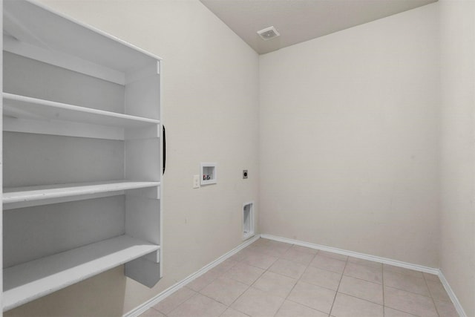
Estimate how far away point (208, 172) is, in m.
2.295
